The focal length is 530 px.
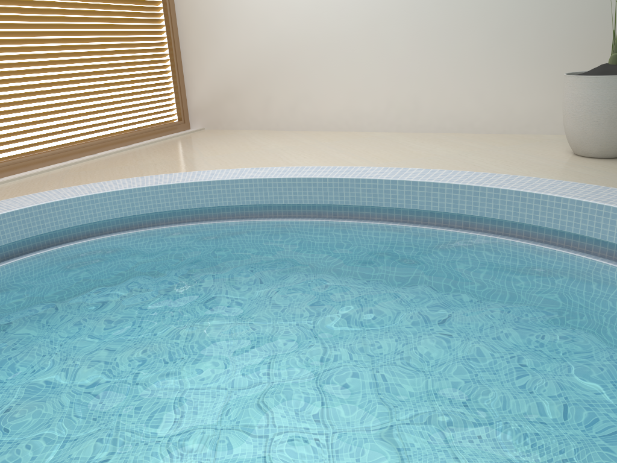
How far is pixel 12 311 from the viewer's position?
2.81 metres

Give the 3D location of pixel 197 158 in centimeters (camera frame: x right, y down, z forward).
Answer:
(-108, -71, 521)

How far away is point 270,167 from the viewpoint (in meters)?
4.25

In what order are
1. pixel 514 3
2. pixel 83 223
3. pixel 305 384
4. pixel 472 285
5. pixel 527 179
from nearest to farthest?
1. pixel 305 384
2. pixel 472 285
3. pixel 527 179
4. pixel 83 223
5. pixel 514 3

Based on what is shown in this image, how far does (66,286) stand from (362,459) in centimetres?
214

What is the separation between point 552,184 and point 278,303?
189 cm

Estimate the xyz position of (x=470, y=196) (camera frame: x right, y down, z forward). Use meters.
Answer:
(1.05, -0.22, 3.45)

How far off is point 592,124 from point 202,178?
9.88 feet

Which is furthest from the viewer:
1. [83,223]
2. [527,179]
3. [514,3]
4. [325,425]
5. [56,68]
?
[56,68]

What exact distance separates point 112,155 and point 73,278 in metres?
2.75

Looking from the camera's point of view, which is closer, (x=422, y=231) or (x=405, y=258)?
(x=405, y=258)

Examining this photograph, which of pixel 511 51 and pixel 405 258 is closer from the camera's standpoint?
pixel 405 258

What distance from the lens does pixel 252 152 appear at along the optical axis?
5.35 meters

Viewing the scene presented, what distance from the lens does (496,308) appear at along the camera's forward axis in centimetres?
255

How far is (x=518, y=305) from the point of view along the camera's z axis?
101 inches

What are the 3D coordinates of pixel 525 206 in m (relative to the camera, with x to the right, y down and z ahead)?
(1.32, -0.15, 3.25)

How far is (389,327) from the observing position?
2.44 metres

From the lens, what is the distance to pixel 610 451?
165cm

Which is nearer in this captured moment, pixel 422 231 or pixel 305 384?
pixel 305 384

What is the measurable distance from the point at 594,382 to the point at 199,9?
20.1 ft

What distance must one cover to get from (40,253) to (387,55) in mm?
4000

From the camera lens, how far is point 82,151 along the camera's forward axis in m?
5.61

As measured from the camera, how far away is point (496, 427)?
1.78 metres
